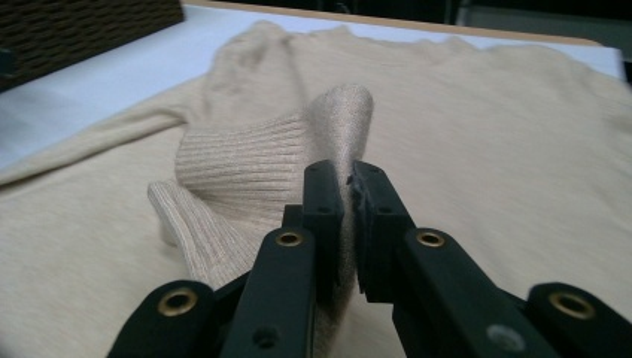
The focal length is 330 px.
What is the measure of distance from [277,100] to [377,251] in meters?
0.240

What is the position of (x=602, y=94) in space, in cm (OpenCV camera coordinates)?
(24.2, -7.1, 27.1)

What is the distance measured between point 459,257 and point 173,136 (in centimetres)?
26.5

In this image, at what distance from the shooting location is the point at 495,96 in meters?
0.287

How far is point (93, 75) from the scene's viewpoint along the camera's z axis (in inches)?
15.86

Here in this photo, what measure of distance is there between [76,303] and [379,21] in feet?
1.789

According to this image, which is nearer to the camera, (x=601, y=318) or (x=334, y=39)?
(x=601, y=318)

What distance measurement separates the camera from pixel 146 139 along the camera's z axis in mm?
276

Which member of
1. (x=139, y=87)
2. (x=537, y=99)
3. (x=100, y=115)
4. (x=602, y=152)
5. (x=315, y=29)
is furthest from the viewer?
(x=315, y=29)

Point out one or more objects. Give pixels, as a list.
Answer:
- cuff (246,157)

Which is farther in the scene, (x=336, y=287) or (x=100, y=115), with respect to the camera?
(x=100, y=115)

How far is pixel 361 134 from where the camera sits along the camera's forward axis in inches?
4.79

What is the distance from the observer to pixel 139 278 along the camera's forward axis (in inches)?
6.83

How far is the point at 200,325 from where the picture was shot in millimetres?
53

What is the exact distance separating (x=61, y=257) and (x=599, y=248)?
0.976 feet

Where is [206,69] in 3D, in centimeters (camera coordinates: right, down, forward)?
(-13.2, -13.3, 39.2)

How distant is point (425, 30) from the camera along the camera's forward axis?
1.456 feet

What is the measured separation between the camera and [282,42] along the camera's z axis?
0.384 meters
